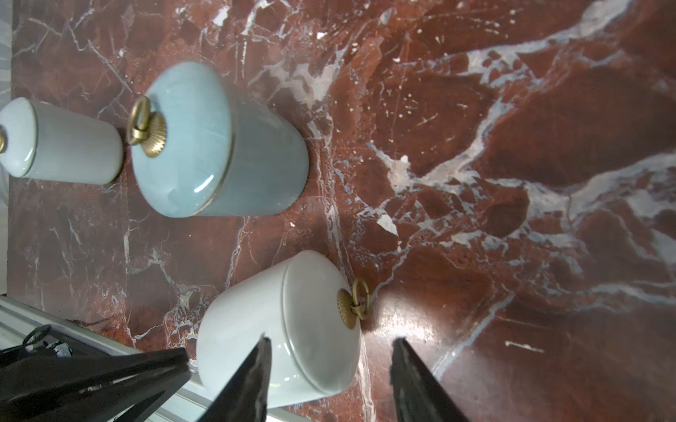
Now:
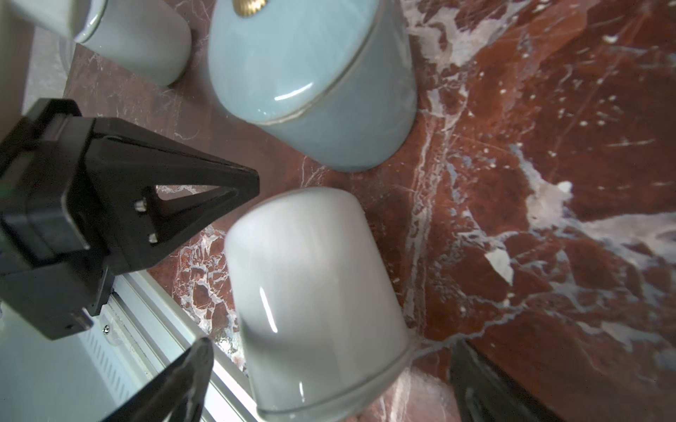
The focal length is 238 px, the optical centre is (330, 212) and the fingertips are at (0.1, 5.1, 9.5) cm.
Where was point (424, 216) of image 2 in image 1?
[333, 211]
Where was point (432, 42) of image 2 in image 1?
[299, 89]
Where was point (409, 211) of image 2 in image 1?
[322, 211]
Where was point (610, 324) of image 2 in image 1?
[455, 235]
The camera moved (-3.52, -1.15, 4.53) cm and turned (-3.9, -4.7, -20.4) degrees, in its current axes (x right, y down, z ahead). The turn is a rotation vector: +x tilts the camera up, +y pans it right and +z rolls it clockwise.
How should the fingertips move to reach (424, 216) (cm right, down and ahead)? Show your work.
Same point in image 1: (333, 211)
Lens distortion: small
Corrected for the turn = (333, 211) rotated by (3.9, 4.7, 20.4) degrees = (355, 200)
Disparity in x = 355 - 424 = -69 px
Pixels from centre = 355 - 330 = 25 px
Depth = (focal length * move right - pixels from centre * move ahead) / disparity = (238 * (-3.52) - 25 * 4.53) / (-69) = (-837.76 - 113.25) / (-69) = -951.01 / (-69) = 13.8 cm
Right of the camera = (x - centre x) * depth / focal length = (424 - 330) * 13.8 / 238 = 5.5 cm
Down from the camera = (y - centre y) * depth / focal length = (216 - 212) * 13.8 / 238 = 0.2 cm
Offset = (right, down, depth) - fingertips = (5.5, 0.2, 13.8) - (0.1, 5.1, 9.5) = (5.4, -4.9, 4.3) cm
Would the fingertips close on that exact spot? no
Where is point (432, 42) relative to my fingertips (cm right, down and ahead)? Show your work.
Same point in image 1: (299, 89)
Lens distortion: small
Corrected for the turn = (299, 89) rotated by (3.9, 4.7, 20.4) degrees = (367, 68)
Disparity in x = 367 - 432 = -65 px
Pixels from centre = 367 - 330 = 37 px
Depth = (focal length * move right - pixels from centre * move ahead) / disparity = (238 * (-3.52) - 37 * 4.53) / (-65) = (-837.76 - 167.61) / (-65) = -1005.37 / (-65) = 15.5 cm
Right of the camera ≈ 6.7 cm
Down from the camera ≈ -10.4 cm
Offset = (right, down, depth) - fingertips = (6.7, -10.4, 15.5) - (0.1, 5.1, 9.5) = (6.6, -15.5, 6.0) cm
Would the fingertips close on that exact spot? no
